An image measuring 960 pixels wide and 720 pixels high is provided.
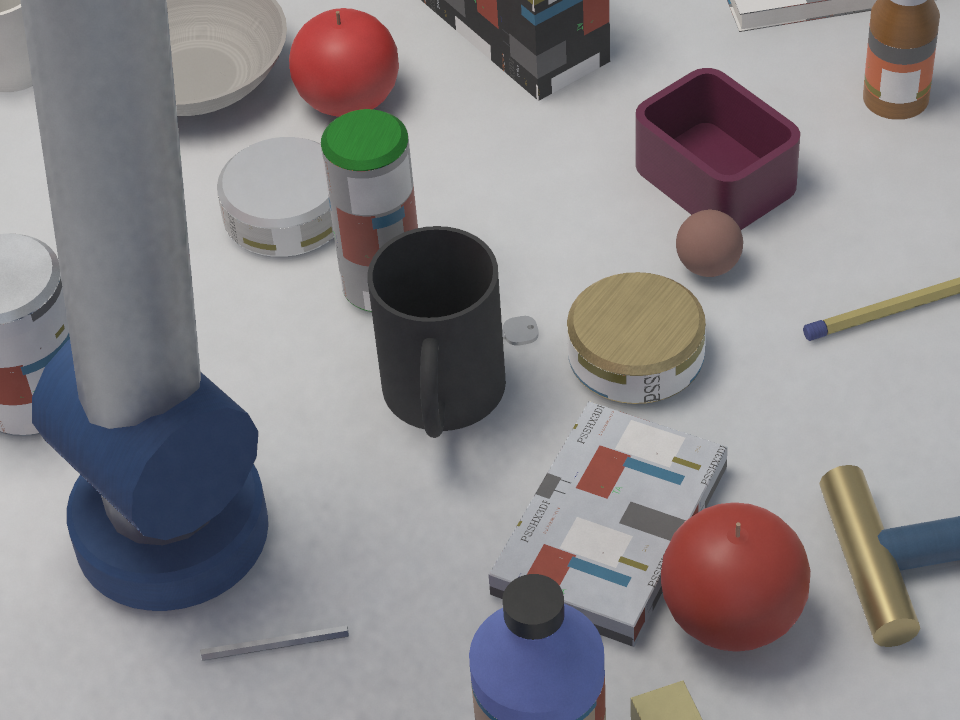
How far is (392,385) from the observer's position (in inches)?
53.88

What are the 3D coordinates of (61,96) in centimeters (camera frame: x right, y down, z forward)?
(-19.6, -12.4, 106.1)

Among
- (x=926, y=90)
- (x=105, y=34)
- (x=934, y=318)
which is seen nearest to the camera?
(x=105, y=34)

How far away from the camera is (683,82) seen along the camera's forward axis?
59.25 inches

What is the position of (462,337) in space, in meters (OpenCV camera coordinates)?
(-0.010, -0.013, 1.321)

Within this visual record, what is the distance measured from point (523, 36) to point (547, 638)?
1.843 ft

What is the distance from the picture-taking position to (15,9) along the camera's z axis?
1544mm

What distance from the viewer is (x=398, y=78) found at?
62.76 inches

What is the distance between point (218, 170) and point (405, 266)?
0.23 m

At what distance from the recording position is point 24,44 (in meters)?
1.57

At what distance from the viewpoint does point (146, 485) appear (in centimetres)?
121.4

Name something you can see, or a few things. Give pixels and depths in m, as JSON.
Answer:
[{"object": "key", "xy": [520, 330], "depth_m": 1.427}]

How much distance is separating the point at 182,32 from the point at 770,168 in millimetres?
449

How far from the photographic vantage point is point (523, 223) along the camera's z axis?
1.49 metres

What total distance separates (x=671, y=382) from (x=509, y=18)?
315mm

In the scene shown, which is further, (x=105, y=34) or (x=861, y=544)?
(x=861, y=544)

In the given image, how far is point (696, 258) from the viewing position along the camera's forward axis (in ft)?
4.68

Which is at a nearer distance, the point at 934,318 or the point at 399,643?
the point at 399,643
